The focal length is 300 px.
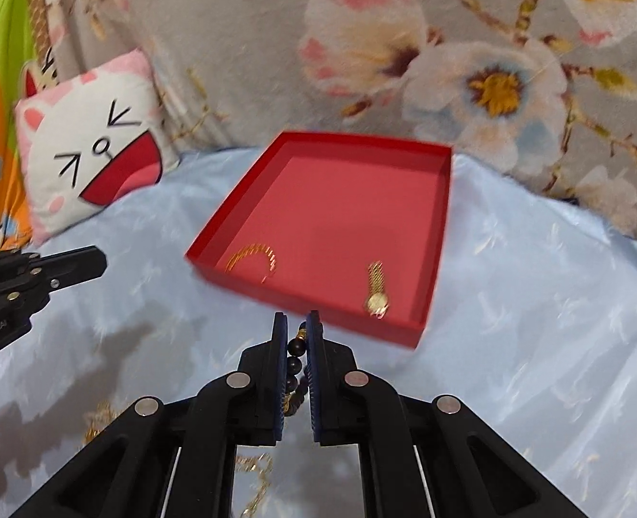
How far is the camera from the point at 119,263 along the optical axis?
0.356 m

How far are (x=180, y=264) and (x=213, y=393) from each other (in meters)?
0.312

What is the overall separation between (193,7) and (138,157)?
11.81 inches

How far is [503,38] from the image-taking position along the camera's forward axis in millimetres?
200

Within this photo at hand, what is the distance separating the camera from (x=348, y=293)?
28.7 centimetres

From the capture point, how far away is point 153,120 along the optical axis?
0.495 m

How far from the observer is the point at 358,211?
1.148 ft

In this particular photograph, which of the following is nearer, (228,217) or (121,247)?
(228,217)

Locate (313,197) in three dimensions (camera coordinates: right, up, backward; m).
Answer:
(-0.006, 0.079, -0.378)

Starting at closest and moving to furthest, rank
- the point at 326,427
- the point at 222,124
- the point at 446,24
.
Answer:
the point at 326,427 → the point at 446,24 → the point at 222,124

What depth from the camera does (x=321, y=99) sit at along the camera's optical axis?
0.388 meters

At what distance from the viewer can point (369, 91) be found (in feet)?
1.130

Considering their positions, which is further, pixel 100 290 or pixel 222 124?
pixel 222 124

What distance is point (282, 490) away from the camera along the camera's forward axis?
16.5 centimetres

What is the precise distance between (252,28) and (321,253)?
13.03 inches

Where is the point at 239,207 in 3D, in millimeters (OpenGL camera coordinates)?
(-98, 63, -356)

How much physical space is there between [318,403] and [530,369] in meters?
0.231

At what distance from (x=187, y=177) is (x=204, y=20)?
0.273 meters

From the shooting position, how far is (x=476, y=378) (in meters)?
0.209

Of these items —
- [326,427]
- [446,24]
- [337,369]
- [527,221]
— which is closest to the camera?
[326,427]

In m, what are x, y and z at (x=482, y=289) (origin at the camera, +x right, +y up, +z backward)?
(0.164, -0.032, -0.263)

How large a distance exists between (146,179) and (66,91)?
28.8 cm

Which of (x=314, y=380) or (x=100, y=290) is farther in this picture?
(x=100, y=290)
